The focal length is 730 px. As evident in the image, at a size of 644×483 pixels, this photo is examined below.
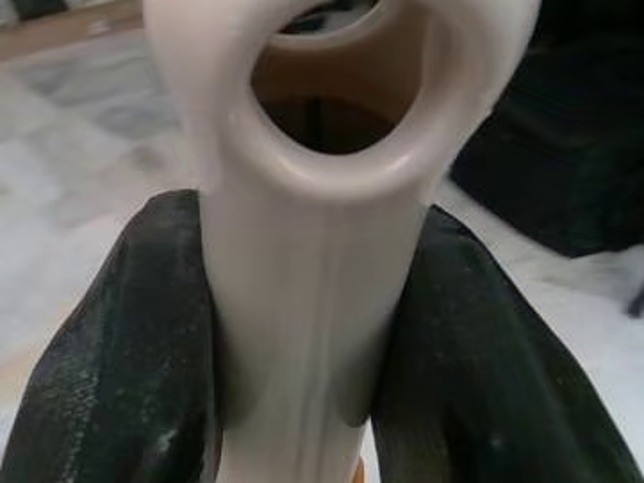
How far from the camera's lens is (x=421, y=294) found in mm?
80

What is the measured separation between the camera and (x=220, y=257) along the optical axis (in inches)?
2.71

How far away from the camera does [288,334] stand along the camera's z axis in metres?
0.072

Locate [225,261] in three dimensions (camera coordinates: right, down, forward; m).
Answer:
(-0.009, 0.002, 0.068)

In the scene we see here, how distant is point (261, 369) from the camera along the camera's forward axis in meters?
0.076

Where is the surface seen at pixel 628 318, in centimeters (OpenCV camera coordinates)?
(47.5, 11.6, 122.0)

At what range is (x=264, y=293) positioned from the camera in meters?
0.069

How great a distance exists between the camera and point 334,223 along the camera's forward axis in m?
0.063

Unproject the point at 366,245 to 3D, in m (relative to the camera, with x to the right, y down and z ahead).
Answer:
(0.004, 0.000, 0.066)

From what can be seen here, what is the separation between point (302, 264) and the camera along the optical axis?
0.066 m

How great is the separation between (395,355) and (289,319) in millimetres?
16

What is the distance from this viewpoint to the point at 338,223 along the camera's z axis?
2.48 inches

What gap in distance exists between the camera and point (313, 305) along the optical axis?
70 mm
